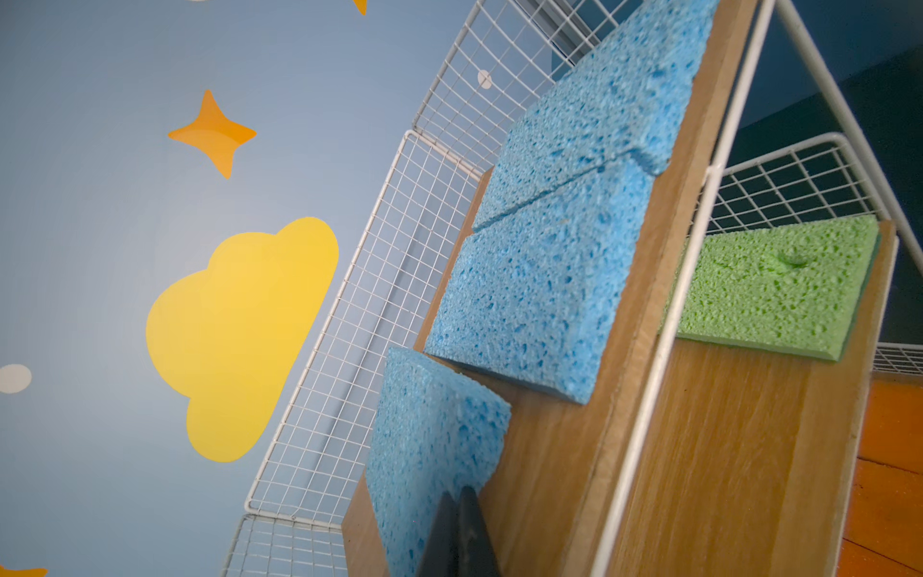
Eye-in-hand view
**Does moving the light blue sponge near (613, 111) to the image centre require decreasing its x-coordinate?**
yes

**After exchanging the positions of the green sponge near (777, 281) and the light blue sponge near (613, 111), would the camera see the light blue sponge near (613, 111) as the more distant of the two?**
yes

**At a constant speed, which of the green sponge near (777, 281) or the light blue sponge near (613, 111) would the camera reach later if heading straight for it?**
the green sponge

**Swiping the green sponge near (777, 281) toward the gripper: right or left, from the camera's view?**
left

**Is the claim 'the green sponge near (777, 281) is not on the right side of the photo' correct?**
no

